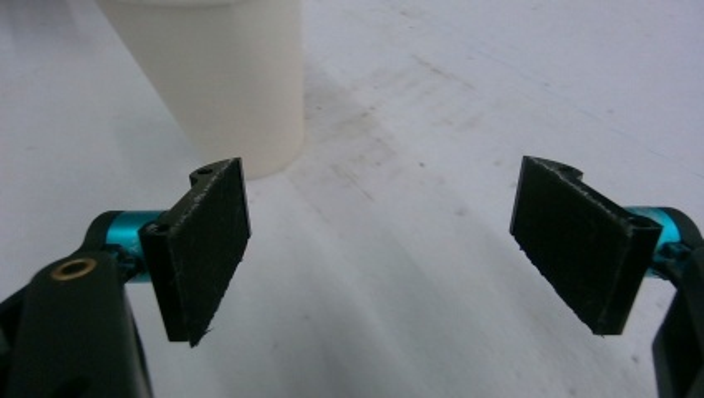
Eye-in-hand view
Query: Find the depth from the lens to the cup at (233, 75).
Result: Maybe 4.8 in.
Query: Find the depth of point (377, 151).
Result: Maybe 7.2 in.
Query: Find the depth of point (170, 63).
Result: Maybe 4.6 in.
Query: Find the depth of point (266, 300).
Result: Maybe 5.4 in.
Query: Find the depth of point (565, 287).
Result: Maybe 3.4 in.
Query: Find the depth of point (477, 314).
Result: Maybe 5.3 in.
